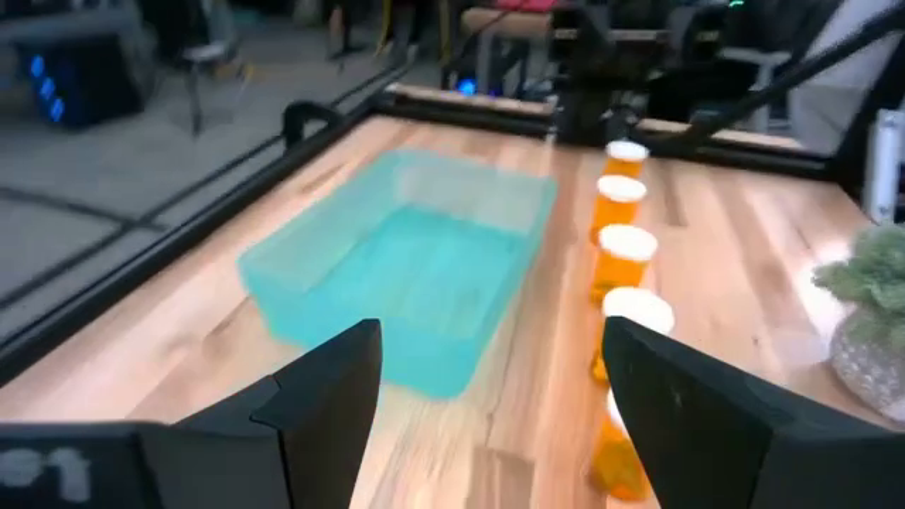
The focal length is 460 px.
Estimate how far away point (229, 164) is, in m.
2.44
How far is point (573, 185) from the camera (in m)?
0.61
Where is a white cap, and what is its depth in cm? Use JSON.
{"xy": [624, 239], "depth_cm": 38.3}
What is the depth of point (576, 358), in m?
0.36
